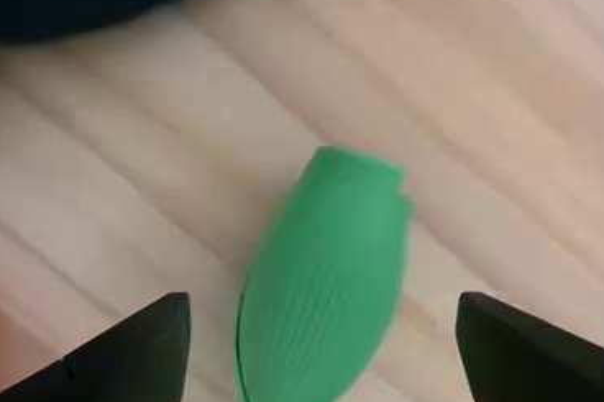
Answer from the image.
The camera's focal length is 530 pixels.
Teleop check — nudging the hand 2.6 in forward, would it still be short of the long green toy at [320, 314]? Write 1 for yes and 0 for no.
0
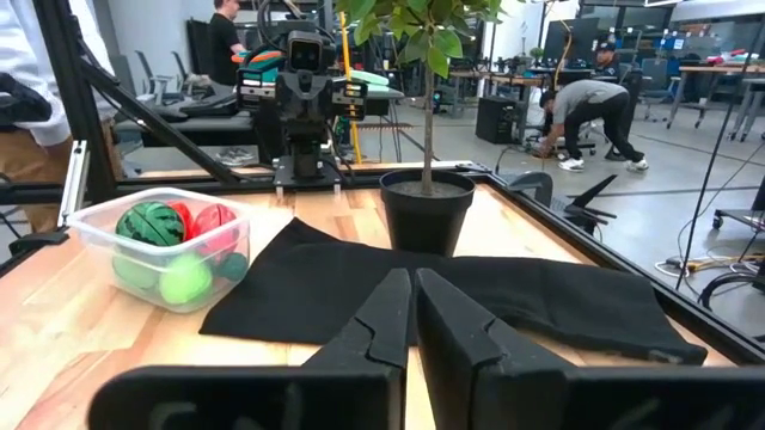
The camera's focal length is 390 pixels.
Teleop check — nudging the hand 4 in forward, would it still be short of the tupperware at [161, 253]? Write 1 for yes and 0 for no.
1
